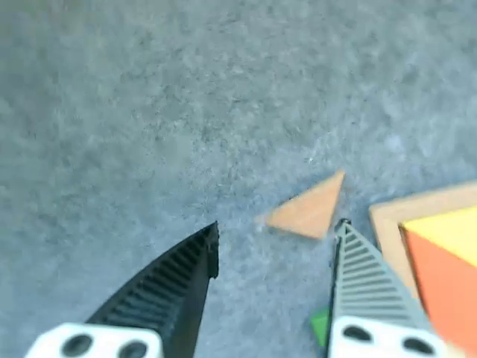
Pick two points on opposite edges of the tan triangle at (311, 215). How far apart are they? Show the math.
Real size ≈ 2.4 cm
Edge pixels: (300, 195), (324, 236)
Size in the image = √((324 − 300)² + (236 − 195)²) = 48 px
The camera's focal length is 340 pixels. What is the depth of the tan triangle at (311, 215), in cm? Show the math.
Distance = focal length × real size / size in the image = 340 × 2.4 / 48 = 17.0 cm
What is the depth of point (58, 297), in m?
0.202
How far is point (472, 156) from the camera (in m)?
0.152
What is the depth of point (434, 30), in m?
0.150
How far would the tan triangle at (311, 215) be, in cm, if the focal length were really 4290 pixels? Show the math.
Distance = focal length × real size / size in the image = 4290 × 2.4 / 48 = 214.5 cm
